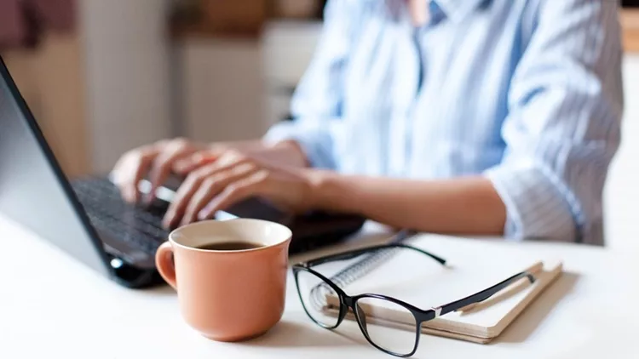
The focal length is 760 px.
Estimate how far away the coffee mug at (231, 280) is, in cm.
58.0
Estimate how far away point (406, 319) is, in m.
0.611
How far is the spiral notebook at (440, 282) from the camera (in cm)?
68.8
